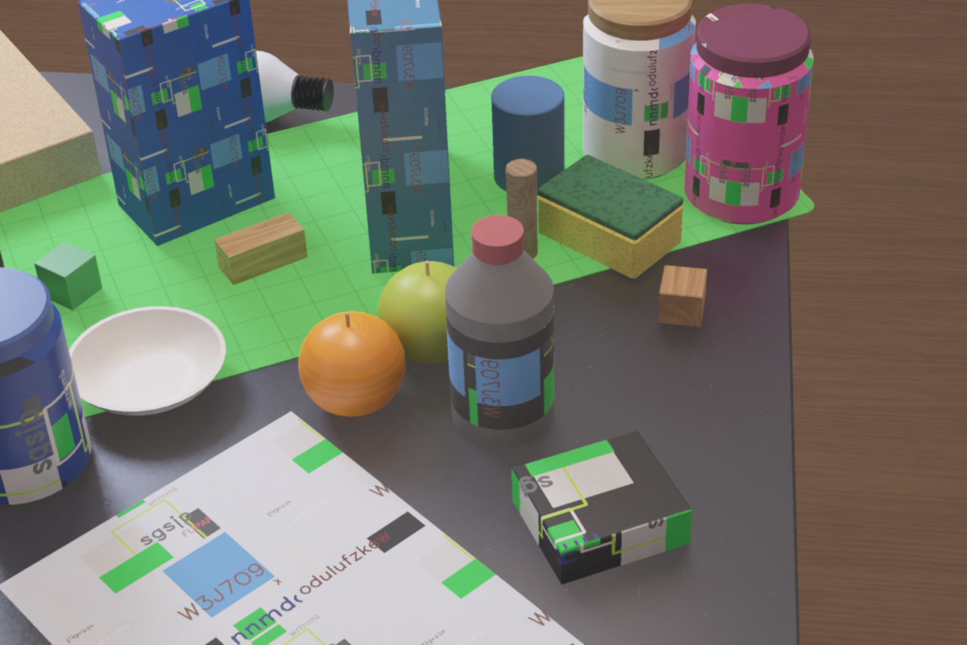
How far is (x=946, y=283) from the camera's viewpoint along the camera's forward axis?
90.98 inches

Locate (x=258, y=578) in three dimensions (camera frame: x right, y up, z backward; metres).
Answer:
(-0.127, -0.145, -1.005)

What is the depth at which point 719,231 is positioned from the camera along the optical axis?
1.24 metres

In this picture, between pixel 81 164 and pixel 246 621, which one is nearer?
pixel 246 621

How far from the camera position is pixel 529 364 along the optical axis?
1045 mm

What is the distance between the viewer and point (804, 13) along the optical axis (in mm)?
2852

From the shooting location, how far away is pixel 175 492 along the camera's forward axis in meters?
1.06

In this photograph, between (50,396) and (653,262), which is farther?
(653,262)

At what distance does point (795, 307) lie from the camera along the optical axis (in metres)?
2.28

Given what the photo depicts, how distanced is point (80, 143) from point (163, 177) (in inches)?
4.26

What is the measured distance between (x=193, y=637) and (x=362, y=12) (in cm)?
40.2

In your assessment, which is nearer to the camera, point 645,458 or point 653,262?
point 645,458

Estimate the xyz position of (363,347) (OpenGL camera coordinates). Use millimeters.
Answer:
(-72, -15, -1071)

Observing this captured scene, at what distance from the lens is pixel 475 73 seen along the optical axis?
274.3 cm

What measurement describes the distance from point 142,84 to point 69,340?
0.576 feet

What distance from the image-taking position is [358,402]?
107.7 cm

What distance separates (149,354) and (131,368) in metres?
0.02
